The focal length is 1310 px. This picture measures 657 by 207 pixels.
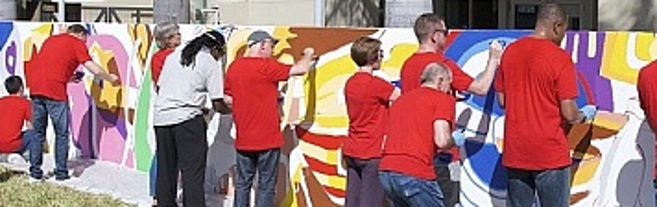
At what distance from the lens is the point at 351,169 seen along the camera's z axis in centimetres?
907

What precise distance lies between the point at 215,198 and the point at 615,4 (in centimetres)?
928

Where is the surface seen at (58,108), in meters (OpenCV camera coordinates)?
(-2.68, 0.05, 13.39)

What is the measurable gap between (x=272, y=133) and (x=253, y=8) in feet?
58.0

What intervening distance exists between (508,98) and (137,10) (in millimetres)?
29799

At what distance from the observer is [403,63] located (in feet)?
31.4

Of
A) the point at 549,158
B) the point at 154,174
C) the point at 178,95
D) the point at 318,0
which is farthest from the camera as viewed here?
the point at 318,0

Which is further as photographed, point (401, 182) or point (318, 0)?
point (318, 0)

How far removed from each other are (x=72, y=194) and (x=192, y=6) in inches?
680

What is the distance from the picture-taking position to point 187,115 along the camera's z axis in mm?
10295

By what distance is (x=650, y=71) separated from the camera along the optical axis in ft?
22.6

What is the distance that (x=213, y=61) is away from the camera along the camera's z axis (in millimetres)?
10359

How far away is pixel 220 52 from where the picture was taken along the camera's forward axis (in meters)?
10.4

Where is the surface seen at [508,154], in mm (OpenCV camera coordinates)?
(1031, 290, 7452)

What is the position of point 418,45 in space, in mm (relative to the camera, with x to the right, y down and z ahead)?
(663, -431, 9696)

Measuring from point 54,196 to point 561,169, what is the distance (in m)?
6.04

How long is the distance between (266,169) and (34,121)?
4186 mm

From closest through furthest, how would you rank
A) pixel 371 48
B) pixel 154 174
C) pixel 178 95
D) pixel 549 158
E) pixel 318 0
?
pixel 549 158 → pixel 371 48 → pixel 178 95 → pixel 154 174 → pixel 318 0

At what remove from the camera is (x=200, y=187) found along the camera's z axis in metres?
10.4

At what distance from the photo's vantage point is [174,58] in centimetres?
1054

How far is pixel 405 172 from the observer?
7.38 meters

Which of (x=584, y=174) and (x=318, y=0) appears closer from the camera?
(x=584, y=174)

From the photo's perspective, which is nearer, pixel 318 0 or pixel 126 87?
pixel 126 87
